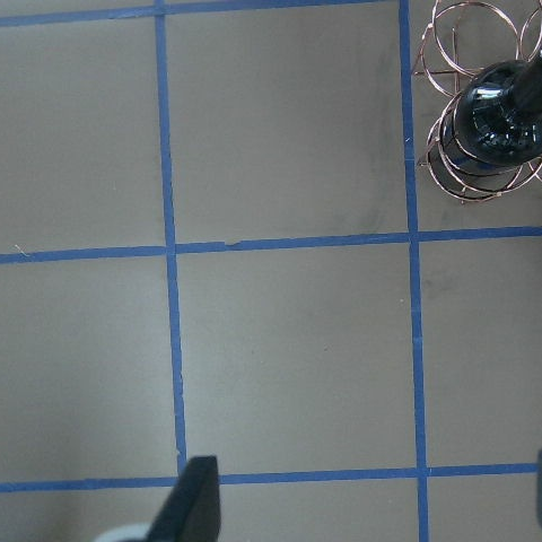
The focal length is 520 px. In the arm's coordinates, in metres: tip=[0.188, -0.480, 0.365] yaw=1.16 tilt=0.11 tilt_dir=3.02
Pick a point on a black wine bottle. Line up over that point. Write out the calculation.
Black wine bottle: pixel (509, 110)
Spot straight below the gripper: (361, 333)
Offset right in the picture: about 0.096 m
Offset up in the picture: about 0.164 m
Picture right, in the arm's axes = (cos(yaw), sin(yaw)) = (cos(1.16), sin(1.16)) = (0.399, 0.917)
Picture up, in the arm's axes = (-sin(yaw), cos(yaw)) = (-0.917, 0.399)
Move = offset right * picture right + offset up * picture up = 0.096 * (0.399, 0.917) + 0.164 * (-0.917, 0.399) = (-0.112, 0.153) m
New position = tip + move = (0.188, -0.480) + (-0.112, 0.153) = (0.076, -0.327) m
Length of the move = sqrt((-0.112)^2 + 0.153^2) = 0.190 m
Lined up before the move (within 0.02 m)? 0.190 >= 0.02, so no
